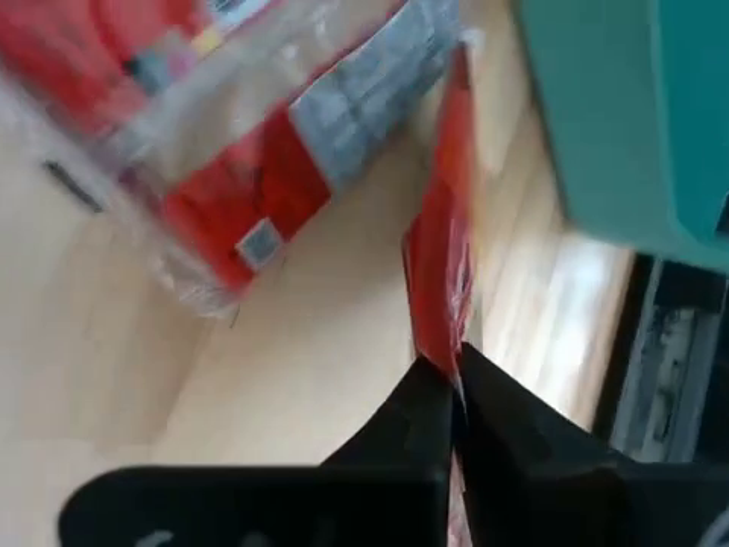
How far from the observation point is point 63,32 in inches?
5.05

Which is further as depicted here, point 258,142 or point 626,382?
point 626,382

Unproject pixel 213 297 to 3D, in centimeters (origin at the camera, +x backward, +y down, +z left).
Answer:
(-16.8, 0.8, 5.0)

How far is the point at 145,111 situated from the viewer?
0.146 m

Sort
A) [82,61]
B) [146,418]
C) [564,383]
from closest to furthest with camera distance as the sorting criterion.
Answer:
[82,61] → [146,418] → [564,383]

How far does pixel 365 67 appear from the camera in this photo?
18.2 centimetres

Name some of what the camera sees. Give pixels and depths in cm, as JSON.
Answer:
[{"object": "white-grey label", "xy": [365, 98], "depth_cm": 18.4}]

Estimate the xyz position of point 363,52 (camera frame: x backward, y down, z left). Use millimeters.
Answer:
(-180, -81, 0)

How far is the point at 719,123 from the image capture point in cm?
34.5

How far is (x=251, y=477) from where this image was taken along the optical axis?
3.5cm

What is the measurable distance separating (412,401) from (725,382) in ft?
8.899

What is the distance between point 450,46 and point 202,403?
0.178 m

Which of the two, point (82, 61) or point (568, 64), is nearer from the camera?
point (82, 61)

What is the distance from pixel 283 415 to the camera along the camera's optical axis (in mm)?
193

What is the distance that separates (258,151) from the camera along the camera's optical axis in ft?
0.524

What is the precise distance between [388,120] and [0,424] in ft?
0.511

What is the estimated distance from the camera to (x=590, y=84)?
259mm

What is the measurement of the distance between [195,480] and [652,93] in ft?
0.916
